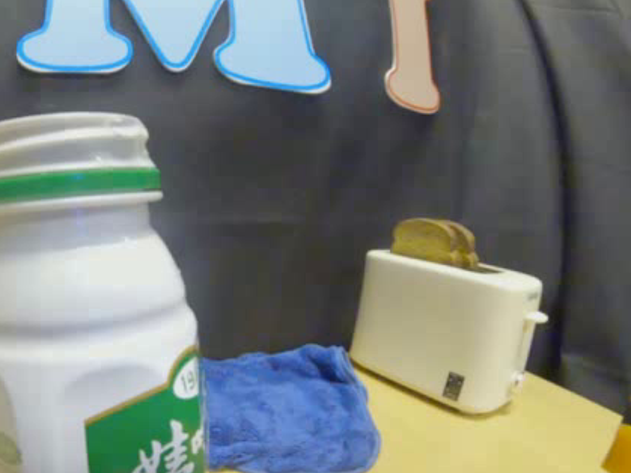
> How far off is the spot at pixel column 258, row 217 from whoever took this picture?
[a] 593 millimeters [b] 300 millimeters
[a]
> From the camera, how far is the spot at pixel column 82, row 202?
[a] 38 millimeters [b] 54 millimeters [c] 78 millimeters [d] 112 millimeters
[c]
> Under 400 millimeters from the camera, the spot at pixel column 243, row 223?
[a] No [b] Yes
[a]
